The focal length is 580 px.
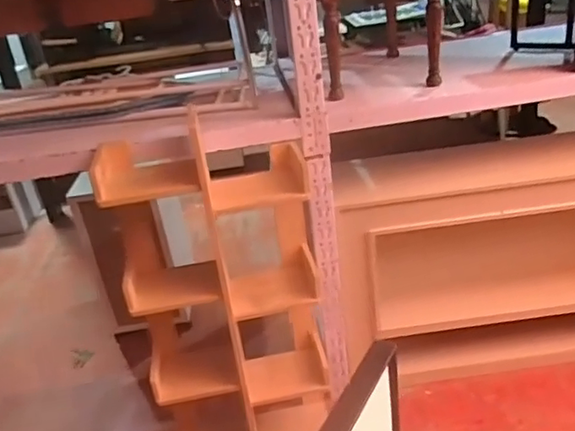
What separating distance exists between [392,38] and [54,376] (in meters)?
1.93

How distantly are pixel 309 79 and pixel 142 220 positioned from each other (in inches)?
25.20

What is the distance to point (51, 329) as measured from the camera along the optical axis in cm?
267.9

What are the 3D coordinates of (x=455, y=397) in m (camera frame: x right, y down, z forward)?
(0.608, 0.659, 2.043)

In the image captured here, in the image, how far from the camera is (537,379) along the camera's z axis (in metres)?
2.00

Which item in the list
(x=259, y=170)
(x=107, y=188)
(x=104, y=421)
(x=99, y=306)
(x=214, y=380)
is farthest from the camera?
(x=99, y=306)

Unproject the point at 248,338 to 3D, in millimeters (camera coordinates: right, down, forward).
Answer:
(-177, 562, 2619)

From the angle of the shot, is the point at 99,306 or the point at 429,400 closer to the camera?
the point at 429,400

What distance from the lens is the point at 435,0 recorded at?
168.3cm

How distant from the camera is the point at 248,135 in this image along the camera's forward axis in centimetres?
169.5

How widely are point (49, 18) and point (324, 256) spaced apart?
1092 mm

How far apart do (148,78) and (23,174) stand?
60.0cm

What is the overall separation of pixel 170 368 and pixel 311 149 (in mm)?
847

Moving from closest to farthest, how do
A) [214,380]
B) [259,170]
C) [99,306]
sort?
[259,170] < [214,380] < [99,306]

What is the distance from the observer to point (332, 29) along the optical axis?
67.26 inches

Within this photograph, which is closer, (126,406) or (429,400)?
(429,400)

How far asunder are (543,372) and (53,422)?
6.136 ft

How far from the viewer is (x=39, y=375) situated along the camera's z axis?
7.996 feet

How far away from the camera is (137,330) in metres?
2.57

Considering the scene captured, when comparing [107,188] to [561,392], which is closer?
[107,188]

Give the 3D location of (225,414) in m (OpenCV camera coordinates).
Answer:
(-0.217, 0.692, 1.986)

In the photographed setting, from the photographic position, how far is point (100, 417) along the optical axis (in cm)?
227.9

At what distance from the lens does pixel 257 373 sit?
6.558 ft
